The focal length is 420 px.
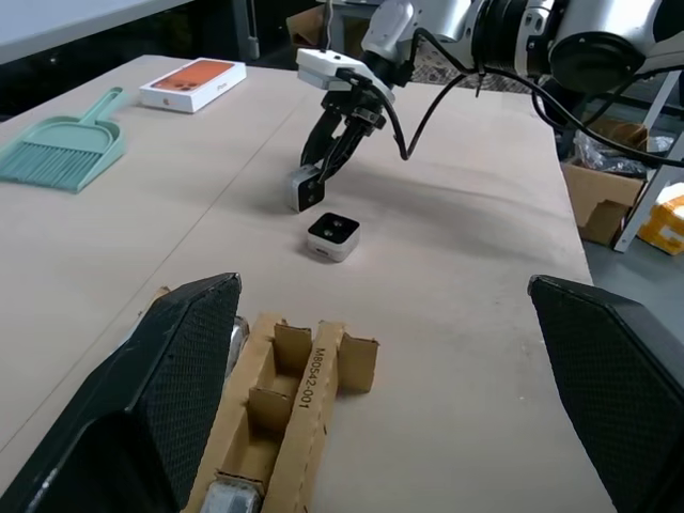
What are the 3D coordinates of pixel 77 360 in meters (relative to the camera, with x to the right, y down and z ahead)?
(-0.195, 0.075, 0.308)

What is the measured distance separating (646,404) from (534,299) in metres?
0.04

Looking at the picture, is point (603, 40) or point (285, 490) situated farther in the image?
point (603, 40)

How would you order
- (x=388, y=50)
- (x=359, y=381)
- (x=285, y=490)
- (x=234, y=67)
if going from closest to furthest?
(x=285, y=490) < (x=359, y=381) < (x=388, y=50) < (x=234, y=67)

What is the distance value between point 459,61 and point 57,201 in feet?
1.46

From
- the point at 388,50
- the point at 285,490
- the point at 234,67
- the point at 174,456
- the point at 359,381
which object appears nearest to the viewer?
the point at 174,456

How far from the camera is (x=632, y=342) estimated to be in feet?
0.22

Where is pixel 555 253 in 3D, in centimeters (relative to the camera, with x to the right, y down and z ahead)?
(20.6, -0.5, 41.0)

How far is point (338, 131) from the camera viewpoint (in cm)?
52.7

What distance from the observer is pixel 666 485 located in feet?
0.20

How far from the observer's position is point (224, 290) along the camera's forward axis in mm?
93

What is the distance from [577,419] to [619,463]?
0.041 ft

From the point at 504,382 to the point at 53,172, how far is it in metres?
0.54

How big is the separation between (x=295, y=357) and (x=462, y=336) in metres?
0.13

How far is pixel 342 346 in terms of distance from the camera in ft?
0.89

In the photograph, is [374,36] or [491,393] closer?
[491,393]

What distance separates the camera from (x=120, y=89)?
1.996 feet

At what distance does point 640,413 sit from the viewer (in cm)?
6.5

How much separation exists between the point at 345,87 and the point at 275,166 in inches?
7.02

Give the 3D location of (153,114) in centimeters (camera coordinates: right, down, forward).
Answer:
(-29.4, -22.3, 65.4)

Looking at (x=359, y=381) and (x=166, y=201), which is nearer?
(x=359, y=381)

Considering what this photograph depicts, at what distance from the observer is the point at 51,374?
0.981 feet

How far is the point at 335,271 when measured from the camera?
0.39 metres
